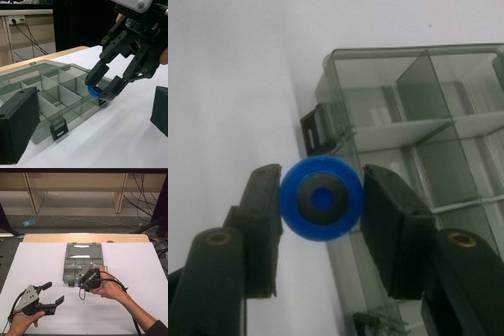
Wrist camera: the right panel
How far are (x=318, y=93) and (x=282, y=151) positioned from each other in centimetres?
4.5

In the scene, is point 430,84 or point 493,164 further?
point 493,164

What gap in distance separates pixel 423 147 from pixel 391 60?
0.199ft

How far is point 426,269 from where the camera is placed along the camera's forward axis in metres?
0.072

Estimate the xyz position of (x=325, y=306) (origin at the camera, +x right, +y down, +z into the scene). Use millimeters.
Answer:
(-6, 77, 171)

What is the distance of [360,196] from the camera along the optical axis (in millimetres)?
88

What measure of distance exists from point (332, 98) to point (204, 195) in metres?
0.090

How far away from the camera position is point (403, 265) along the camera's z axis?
73 mm

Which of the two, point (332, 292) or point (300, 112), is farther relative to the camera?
point (300, 112)

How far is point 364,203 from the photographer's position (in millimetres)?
91

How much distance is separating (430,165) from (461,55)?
7.6 cm

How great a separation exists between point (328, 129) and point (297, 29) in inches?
3.76

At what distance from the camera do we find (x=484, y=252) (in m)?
0.066

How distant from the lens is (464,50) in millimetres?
212

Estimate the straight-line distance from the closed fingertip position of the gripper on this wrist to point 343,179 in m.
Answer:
0.028

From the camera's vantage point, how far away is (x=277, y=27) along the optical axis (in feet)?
0.702

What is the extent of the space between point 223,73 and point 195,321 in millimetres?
177

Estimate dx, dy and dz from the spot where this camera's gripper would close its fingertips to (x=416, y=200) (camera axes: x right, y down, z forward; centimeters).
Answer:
(2.6, 0.1, -3.5)

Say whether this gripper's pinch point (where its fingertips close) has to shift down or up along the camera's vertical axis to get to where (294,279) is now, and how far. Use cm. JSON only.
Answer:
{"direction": "down", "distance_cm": 5.6}

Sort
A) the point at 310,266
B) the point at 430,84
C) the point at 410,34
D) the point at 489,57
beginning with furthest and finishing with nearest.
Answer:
the point at 410,34, the point at 489,57, the point at 430,84, the point at 310,266

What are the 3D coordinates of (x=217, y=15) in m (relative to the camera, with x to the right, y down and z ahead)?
(-0.081, -0.105, 0.200)

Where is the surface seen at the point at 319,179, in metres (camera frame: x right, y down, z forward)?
(-0.005, 0.003, 0.086)

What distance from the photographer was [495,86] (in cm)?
23.7

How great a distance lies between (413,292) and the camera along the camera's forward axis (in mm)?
76

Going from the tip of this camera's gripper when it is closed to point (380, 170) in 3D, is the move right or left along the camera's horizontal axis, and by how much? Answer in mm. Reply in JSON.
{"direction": "right", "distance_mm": 20}

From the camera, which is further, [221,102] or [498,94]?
[498,94]

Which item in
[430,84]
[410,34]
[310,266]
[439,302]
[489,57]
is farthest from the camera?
[410,34]
